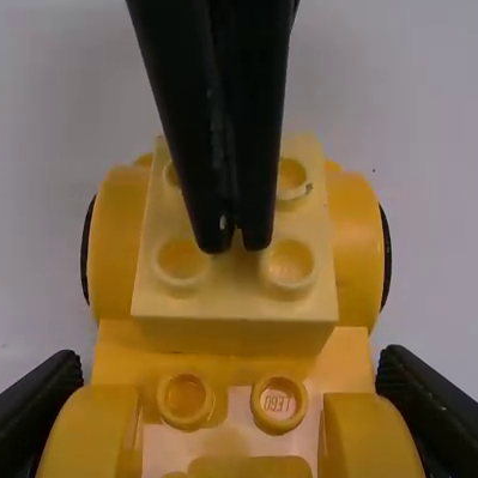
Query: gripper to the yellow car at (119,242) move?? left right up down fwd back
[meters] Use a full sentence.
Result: The hand-frame displacement from the fingertips to the yellow car at (119,242) is 0.021 meters to the left, 0.028 meters up and 0.005 meters forward.
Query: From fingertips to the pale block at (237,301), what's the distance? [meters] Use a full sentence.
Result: The distance from the fingertips to the pale block at (237,301) is 0.030 meters.
